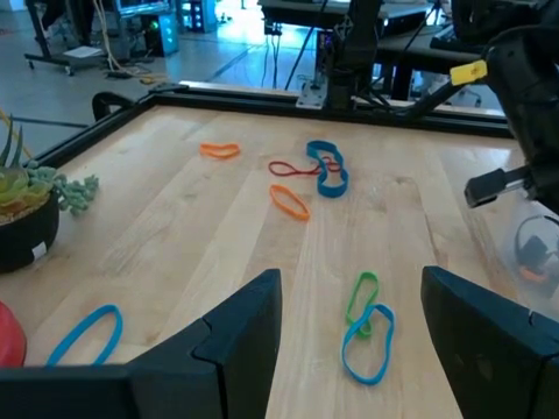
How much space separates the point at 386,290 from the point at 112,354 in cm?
22.6

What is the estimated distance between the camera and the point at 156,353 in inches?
2.48

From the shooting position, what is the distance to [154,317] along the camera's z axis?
12.22 inches

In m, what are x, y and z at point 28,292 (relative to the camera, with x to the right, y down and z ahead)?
(-0.208, 0.070, 0.333)

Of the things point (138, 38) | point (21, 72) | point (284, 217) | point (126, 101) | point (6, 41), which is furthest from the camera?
point (6, 41)

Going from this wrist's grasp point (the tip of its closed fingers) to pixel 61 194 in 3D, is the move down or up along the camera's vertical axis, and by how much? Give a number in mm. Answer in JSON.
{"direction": "up", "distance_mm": 35}

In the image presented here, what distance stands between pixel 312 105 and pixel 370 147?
0.560 ft

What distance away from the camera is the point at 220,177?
0.511 metres

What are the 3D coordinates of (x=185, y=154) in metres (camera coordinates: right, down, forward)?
(-0.135, -0.081, 0.567)

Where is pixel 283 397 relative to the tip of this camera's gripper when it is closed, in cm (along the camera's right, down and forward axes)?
(-1.7, 10.6, 14.4)

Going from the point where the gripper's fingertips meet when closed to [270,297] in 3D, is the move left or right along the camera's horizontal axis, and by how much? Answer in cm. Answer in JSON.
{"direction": "left", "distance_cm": 2.2}

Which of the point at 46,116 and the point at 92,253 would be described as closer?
the point at 92,253

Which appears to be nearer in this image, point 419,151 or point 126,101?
point 419,151

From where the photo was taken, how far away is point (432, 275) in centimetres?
9.5

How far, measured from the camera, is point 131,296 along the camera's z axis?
0.330 metres

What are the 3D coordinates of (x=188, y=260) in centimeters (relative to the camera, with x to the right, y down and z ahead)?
(-8.6, 4.9, 37.0)

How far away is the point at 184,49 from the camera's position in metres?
4.613

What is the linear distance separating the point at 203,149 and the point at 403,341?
1.352ft

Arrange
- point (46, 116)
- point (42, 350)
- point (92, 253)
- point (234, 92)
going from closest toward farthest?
point (42, 350), point (92, 253), point (234, 92), point (46, 116)

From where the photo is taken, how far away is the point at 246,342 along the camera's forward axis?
71mm

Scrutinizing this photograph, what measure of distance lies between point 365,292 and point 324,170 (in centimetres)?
23.4

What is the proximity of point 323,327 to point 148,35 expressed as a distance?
4.807 metres

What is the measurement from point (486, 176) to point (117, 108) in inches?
24.35

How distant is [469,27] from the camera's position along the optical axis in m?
0.343

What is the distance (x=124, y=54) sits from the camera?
4.082m

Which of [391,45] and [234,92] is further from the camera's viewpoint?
[391,45]

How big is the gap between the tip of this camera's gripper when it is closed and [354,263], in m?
0.266
